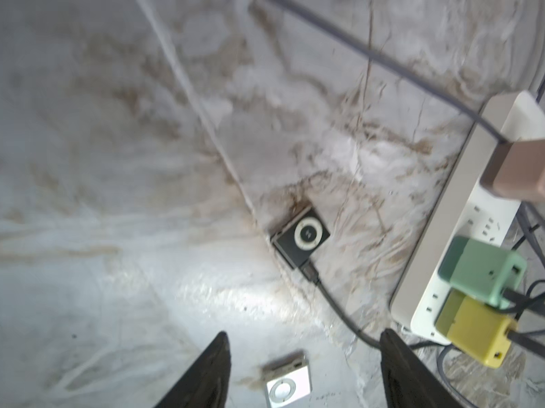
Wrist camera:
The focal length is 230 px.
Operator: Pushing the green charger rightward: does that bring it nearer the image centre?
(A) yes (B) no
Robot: (B)
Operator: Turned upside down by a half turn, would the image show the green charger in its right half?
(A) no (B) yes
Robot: (A)
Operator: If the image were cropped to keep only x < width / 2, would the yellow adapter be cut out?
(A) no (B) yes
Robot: (B)
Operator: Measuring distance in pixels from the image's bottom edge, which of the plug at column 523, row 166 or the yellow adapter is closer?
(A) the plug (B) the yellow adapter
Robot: (B)
